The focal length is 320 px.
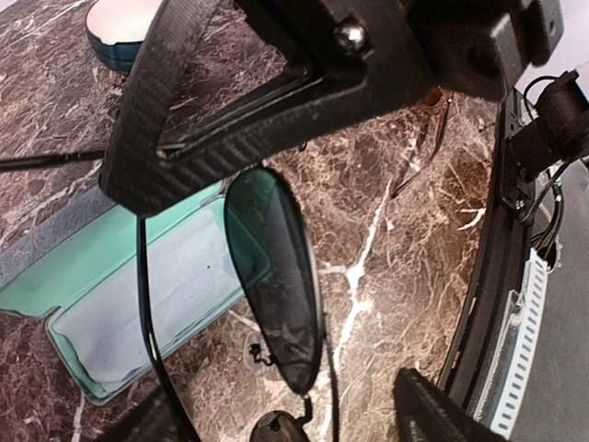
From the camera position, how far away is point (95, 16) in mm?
201

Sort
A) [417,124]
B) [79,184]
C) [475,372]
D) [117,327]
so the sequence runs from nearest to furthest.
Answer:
[117,327]
[79,184]
[475,372]
[417,124]

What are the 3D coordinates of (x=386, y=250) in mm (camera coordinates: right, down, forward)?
(84, 23, 255)

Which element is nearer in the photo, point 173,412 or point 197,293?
point 173,412

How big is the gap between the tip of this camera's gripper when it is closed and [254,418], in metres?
0.124

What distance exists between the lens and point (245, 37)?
1.022 feet

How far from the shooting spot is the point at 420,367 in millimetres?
224

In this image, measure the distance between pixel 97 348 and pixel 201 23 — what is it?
0.202 m

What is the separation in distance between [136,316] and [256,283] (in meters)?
0.141

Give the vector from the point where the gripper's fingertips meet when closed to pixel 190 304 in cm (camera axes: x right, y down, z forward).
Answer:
(-6.7, 0.1, 10.7)

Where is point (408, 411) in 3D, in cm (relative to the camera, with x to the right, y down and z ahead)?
(3.9, 6.0, 8.3)

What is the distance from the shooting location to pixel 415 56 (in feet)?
0.199

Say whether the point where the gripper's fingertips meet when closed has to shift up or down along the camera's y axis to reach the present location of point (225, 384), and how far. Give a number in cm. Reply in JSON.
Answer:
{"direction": "down", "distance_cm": 5.4}

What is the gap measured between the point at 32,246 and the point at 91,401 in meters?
0.107

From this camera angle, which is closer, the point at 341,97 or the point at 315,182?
the point at 341,97

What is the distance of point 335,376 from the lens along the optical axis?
208 mm

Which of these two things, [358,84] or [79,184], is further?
[79,184]

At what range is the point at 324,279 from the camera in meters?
0.233

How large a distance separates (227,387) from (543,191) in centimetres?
38.7

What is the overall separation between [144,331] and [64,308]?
2.25 inches

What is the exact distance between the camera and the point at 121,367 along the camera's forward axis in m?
0.168

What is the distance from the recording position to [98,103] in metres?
0.241

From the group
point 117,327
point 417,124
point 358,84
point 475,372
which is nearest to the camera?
point 358,84

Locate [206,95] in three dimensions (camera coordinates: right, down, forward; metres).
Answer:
(-0.074, -0.117, 0.269)

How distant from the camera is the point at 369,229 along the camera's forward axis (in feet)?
0.845

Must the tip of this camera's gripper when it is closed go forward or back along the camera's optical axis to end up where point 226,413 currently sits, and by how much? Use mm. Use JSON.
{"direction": "forward", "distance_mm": 90}

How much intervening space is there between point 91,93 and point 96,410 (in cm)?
26.8
